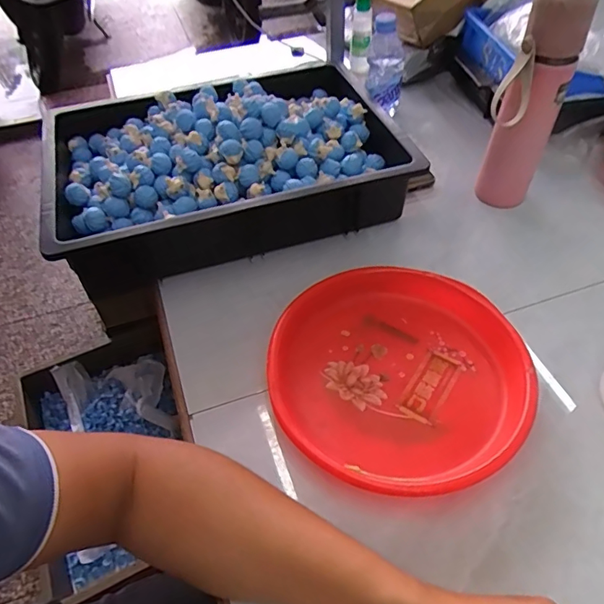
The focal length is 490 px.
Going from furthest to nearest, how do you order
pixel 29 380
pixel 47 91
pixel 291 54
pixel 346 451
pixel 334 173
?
pixel 47 91, pixel 29 380, pixel 291 54, pixel 334 173, pixel 346 451

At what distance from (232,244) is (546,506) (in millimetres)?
413

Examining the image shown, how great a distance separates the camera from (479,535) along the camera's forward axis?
0.40 meters

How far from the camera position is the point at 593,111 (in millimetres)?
729

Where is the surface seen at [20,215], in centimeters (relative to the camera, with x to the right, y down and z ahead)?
(-99.3, -30.7, 171.7)

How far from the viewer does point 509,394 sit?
468mm

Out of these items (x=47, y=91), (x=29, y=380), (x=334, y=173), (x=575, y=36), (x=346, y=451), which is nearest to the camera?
(x=346, y=451)

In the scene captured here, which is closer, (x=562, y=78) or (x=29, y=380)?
(x=562, y=78)

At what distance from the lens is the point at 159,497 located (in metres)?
0.37

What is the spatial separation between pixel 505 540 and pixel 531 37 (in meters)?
0.49

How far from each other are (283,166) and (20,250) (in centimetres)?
139.2

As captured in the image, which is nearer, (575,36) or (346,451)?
(346,451)

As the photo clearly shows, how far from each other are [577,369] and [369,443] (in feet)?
0.77

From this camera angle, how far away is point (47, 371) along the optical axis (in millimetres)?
1228

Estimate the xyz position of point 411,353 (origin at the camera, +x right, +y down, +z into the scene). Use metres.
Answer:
(0.116, 0.055, 0.516)

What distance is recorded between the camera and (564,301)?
56.2 cm

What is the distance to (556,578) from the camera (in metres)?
0.38

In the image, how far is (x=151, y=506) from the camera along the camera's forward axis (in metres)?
0.37

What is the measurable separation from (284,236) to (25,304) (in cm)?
122.8

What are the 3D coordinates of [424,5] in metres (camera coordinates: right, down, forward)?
(0.203, -0.490, 0.804)

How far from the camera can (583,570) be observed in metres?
0.39

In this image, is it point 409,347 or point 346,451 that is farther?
point 409,347

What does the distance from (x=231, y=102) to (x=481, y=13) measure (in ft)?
1.56
